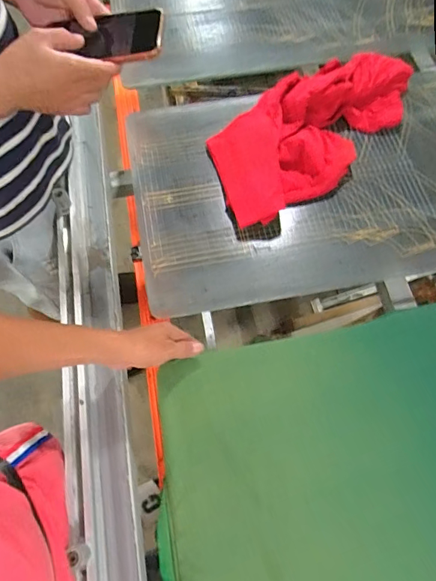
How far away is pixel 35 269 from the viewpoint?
0.733 m

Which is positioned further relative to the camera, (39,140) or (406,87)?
(406,87)

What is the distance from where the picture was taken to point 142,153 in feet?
2.535

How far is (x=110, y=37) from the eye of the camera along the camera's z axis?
52.6cm

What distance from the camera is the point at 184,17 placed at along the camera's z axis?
0.930 metres

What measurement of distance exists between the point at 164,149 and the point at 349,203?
0.355 m

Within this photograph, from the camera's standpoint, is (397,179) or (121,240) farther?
(121,240)

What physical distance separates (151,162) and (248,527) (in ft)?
2.014

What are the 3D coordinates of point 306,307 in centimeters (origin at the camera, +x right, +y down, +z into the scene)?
(30.2, 5.8, 139.7)

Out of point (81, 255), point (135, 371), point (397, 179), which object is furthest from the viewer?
point (135, 371)

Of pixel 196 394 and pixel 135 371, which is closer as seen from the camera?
pixel 196 394

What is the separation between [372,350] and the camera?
0.605 meters

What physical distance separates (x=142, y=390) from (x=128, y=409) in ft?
0.237

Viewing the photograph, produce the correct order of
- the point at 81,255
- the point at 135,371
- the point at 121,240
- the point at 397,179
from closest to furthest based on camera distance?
1. the point at 81,255
2. the point at 397,179
3. the point at 135,371
4. the point at 121,240

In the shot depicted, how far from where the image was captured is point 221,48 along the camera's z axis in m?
0.903

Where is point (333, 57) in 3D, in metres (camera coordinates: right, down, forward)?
(0.244, -0.495, 0.873)

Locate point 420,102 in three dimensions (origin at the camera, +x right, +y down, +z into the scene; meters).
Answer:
(0.396, -0.368, 0.802)

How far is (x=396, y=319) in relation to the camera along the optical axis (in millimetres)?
626

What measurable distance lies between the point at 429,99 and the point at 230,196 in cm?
45.3

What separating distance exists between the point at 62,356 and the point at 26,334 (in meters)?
0.052

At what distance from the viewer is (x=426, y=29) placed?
90.2 centimetres

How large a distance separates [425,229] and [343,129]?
0.249 metres

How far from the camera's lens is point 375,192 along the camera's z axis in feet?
2.411
